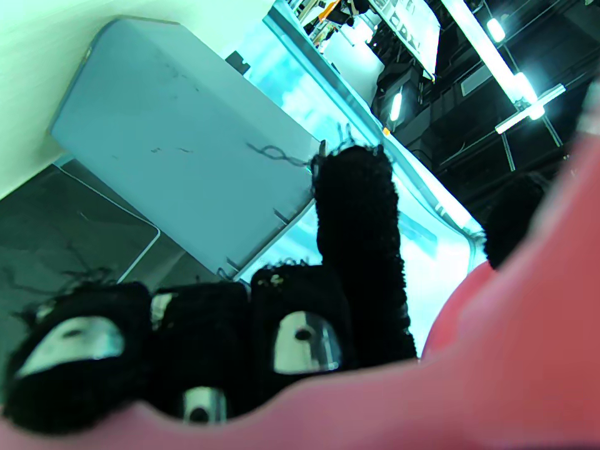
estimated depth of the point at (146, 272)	48.9 cm
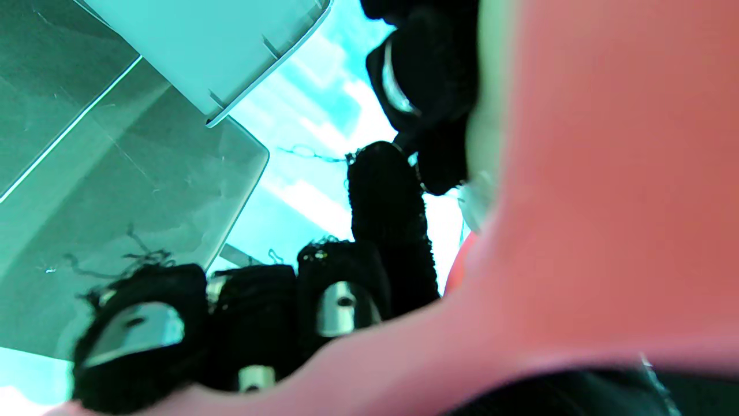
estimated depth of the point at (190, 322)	7.0 cm
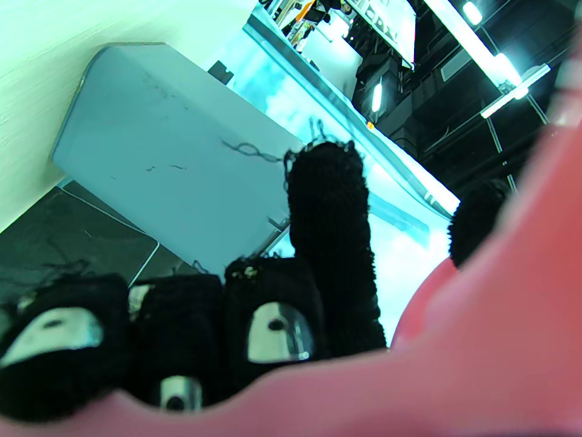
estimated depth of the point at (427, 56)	396.9 cm
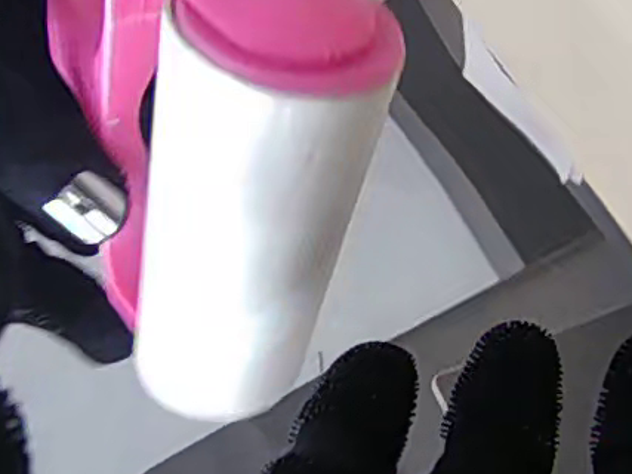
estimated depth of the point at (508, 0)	48.8 cm
